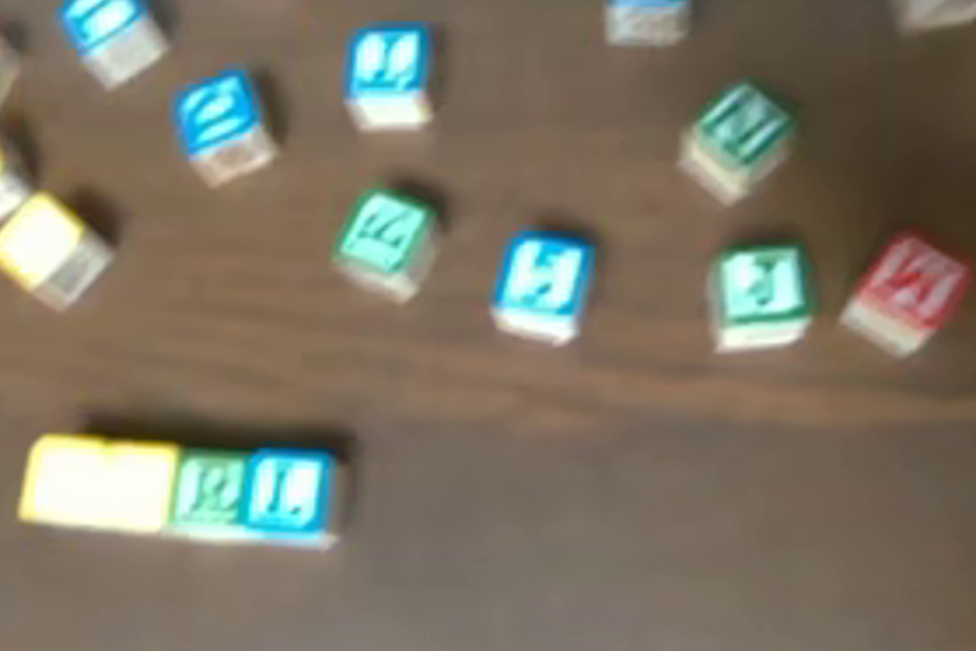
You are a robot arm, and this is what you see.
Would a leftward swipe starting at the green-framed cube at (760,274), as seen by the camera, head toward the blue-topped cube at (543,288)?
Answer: yes
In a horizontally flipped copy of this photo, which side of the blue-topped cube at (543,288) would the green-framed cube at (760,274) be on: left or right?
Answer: left
